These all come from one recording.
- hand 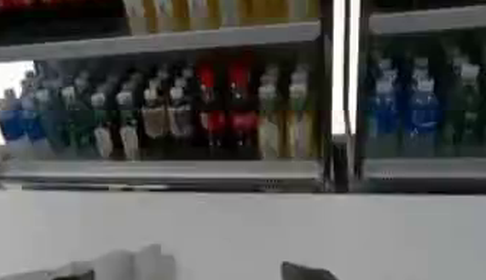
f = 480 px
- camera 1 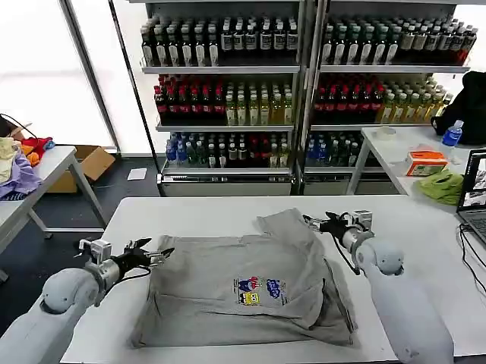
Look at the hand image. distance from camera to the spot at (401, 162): 1.13 m
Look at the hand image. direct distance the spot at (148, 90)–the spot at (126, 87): 0.07 m
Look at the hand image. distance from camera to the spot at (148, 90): 1.21 m
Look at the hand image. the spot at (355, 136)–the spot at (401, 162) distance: 0.14 m
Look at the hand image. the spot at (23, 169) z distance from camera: 1.27 m
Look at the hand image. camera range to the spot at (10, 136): 1.29 m
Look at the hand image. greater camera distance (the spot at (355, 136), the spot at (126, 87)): the spot at (126, 87)
